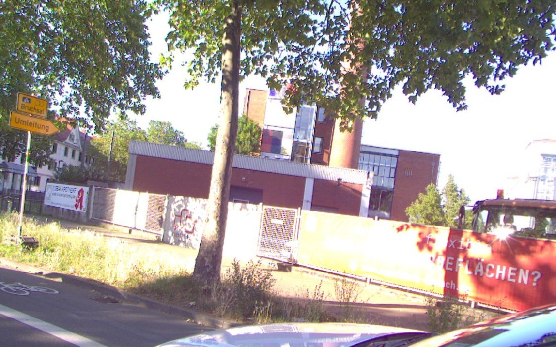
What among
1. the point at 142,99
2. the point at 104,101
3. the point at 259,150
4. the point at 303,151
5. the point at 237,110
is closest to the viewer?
the point at 237,110

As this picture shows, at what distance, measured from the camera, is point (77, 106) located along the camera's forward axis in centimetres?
2050

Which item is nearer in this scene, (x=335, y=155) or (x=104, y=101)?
(x=104, y=101)

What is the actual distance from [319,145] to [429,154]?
14196 millimetres

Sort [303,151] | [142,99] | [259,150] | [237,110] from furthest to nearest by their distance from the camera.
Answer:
[303,151] > [259,150] > [142,99] > [237,110]

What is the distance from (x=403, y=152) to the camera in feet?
210

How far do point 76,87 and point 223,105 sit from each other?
44.5 ft

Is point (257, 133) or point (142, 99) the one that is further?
point (257, 133)

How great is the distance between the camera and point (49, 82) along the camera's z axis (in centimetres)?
1841

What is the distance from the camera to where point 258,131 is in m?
54.0

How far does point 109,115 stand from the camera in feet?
69.0

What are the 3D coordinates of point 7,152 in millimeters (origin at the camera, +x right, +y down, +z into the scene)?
(-32976, -2477, 56590)

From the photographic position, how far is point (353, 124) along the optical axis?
400 inches

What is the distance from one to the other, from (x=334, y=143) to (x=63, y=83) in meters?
40.0

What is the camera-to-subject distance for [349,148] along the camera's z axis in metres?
55.5

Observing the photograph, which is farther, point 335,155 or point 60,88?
point 335,155

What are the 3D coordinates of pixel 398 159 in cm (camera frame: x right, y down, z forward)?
(1568, -158, 6392)

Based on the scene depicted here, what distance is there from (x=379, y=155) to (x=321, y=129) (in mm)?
8267

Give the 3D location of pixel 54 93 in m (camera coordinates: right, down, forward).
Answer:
(-8.45, -2.93, 17.90)

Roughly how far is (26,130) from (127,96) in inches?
377

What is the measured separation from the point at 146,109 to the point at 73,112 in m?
3.78

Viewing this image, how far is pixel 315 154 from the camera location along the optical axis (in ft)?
209

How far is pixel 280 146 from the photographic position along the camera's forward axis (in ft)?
180
